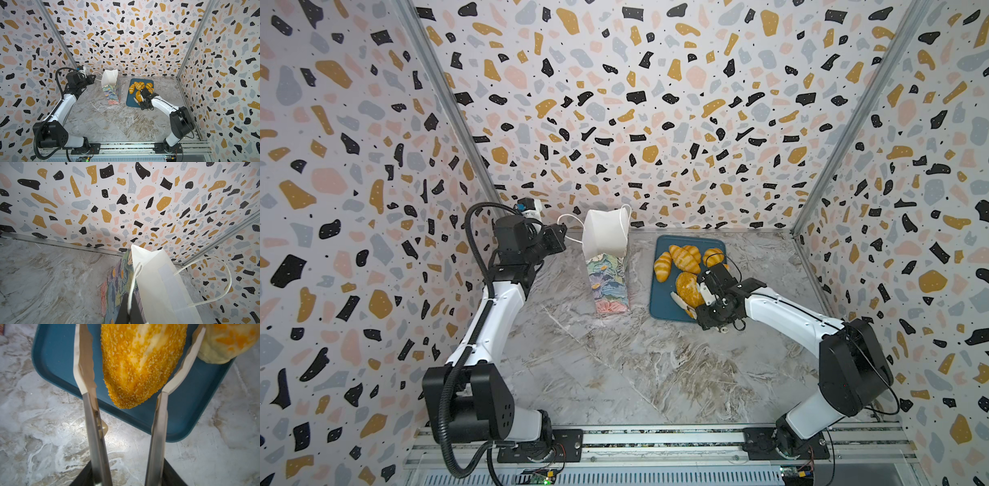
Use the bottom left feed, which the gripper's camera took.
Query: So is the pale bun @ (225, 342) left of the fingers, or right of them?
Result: right
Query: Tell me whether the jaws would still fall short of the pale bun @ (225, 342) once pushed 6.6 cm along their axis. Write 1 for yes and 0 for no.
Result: 0
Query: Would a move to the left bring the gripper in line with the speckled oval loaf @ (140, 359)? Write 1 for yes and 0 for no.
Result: 0
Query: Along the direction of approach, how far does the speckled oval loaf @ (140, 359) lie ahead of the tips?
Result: Still 3.1 cm.
